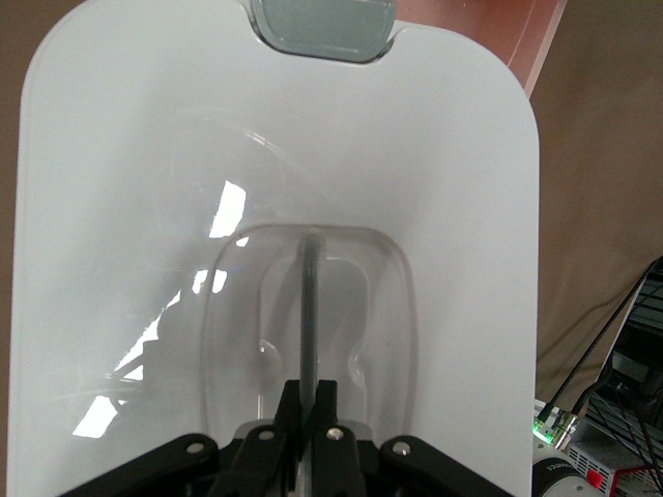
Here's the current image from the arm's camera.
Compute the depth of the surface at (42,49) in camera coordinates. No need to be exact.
It's roughly 146 mm from the lens.
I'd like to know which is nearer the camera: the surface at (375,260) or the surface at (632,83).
The surface at (375,260) is nearer the lens.
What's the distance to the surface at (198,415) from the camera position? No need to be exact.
It's about 185 mm away.
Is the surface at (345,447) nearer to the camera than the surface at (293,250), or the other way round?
That would be the surface at (345,447).
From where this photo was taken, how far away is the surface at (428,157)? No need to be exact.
194 mm from the camera.
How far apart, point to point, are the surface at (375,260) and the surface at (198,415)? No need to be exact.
approx 111 mm
